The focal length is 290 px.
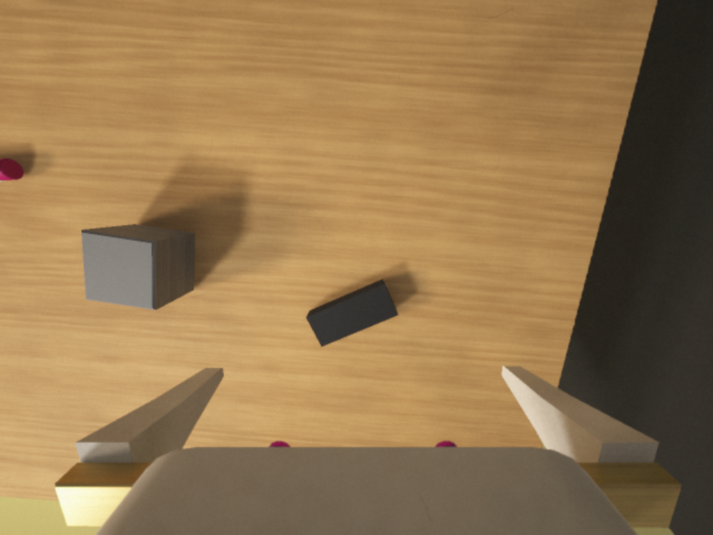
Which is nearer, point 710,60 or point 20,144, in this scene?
point 20,144

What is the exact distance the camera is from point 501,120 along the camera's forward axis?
201mm

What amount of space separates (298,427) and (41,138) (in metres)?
0.302

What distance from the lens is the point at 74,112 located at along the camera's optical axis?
20.6cm

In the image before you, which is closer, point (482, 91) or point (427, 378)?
point (482, 91)

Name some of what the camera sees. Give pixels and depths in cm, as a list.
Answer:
- block (352, 313): 22.0 cm
- cube (137, 264): 18.2 cm

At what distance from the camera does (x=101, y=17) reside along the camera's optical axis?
7.57 inches

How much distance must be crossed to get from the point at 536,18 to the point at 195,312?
0.323 meters

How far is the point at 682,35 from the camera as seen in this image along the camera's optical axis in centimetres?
33.6

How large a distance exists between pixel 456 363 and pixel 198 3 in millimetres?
321

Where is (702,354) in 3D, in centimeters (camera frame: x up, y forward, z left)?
(-9.0, 29.5, -35.4)

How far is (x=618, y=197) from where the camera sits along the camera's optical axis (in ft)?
1.328

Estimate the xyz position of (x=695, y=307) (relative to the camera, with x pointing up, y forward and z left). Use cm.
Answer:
(-4.2, 30.4, -35.8)

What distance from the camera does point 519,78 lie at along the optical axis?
0.195m

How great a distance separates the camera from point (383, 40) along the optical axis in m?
0.192

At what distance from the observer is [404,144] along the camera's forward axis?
206mm

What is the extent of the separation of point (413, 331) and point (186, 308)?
18.9cm

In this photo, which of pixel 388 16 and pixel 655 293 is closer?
pixel 388 16
